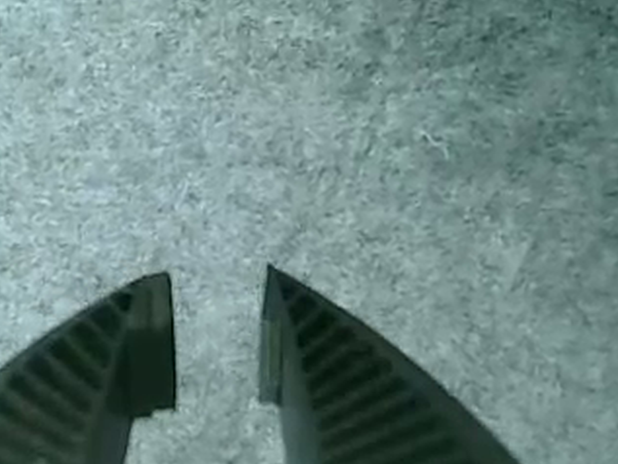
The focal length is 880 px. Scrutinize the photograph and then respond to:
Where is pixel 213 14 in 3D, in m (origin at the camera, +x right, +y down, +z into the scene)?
(-0.024, -0.054, 0.215)

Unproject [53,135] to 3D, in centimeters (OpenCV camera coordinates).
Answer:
(-6.7, -2.5, 22.4)

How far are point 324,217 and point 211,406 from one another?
2.40 inches

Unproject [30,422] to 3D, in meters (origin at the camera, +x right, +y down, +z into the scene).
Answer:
(-0.032, 0.022, 0.101)

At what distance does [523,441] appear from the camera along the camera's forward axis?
0.237 metres

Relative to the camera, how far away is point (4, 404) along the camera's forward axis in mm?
103

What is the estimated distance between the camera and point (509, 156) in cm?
22.1

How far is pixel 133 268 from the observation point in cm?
23.2

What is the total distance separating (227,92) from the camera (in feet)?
0.722

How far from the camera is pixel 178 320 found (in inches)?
9.24

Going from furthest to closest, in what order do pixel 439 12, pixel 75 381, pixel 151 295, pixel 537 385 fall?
pixel 537 385 → pixel 439 12 → pixel 151 295 → pixel 75 381

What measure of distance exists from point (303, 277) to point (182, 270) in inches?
1.25

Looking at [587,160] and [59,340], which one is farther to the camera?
[587,160]

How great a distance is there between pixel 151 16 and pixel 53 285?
3.03 inches

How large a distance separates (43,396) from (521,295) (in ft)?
0.492

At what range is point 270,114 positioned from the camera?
0.221m

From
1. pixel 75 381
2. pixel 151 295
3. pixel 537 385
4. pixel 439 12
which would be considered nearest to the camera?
pixel 75 381

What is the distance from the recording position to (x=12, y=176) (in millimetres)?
227

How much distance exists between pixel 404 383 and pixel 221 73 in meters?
0.127

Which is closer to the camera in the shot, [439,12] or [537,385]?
[439,12]

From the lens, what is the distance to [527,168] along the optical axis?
222mm
